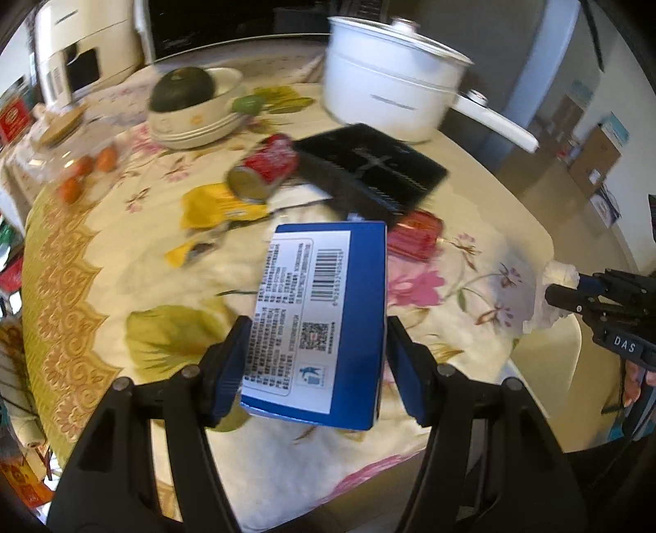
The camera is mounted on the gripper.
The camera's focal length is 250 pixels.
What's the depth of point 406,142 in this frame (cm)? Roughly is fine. 37
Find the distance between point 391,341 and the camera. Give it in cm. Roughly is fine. 10
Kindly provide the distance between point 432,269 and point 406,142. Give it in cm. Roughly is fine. 24
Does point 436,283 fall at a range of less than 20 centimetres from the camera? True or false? false
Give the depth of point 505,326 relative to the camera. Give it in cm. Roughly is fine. 22
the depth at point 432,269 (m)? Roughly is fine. 0.25
